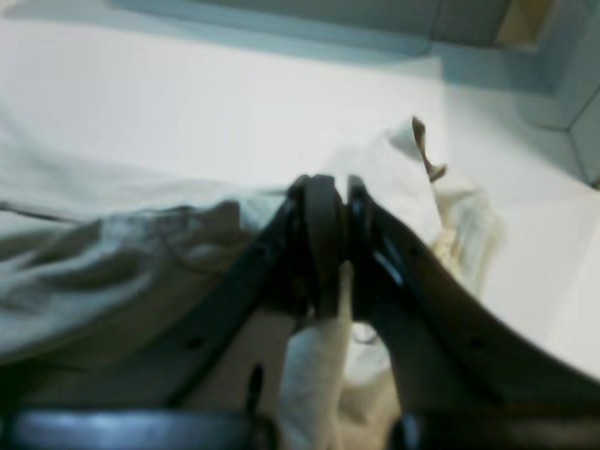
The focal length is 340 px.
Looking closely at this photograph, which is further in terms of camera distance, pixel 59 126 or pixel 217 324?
pixel 59 126

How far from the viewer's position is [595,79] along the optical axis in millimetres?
369

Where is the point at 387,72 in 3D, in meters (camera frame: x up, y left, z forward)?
(0.229, -0.133, 0.503)

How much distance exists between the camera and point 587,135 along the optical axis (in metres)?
0.37

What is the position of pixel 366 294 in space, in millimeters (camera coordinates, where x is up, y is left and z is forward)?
(-20, -19, 97)

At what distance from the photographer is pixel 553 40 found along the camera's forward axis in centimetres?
47.9

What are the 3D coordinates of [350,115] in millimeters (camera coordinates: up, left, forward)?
(142, -66, 441)

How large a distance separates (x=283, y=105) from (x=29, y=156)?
284 millimetres

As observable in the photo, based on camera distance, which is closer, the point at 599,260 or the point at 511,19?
the point at 599,260

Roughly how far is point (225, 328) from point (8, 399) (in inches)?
10.19

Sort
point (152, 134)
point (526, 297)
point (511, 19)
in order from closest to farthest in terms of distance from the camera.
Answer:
1. point (526, 297)
2. point (152, 134)
3. point (511, 19)

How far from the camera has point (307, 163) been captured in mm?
389

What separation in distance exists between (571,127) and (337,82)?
0.32m

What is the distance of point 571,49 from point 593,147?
0.17m

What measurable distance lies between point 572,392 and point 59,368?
28.7 cm

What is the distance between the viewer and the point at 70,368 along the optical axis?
0.24 m

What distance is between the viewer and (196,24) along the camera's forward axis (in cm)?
57.6

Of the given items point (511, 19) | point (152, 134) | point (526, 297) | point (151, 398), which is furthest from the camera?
point (511, 19)

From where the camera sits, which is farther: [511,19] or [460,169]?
[511,19]

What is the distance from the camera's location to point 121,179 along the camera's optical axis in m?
0.38

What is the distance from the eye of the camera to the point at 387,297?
0.08 metres

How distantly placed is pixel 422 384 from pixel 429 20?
638mm

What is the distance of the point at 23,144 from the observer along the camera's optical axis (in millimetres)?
408
